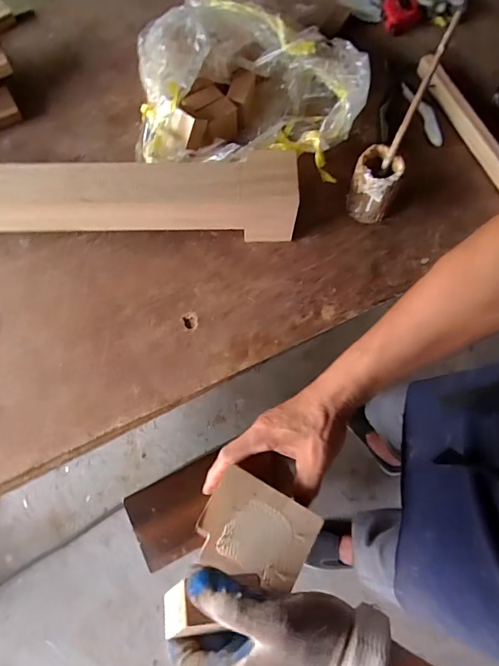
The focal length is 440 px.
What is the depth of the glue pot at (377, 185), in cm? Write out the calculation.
Endpoints: (387, 146), (360, 223)
Real span ≈ 11.7 cm
Apparent span = √((387 − 360)² + (223 − 146)²) = 82 px
Depth = focal length × real span / apparent span = 440 × 11.7 / 82 = 62.8 cm
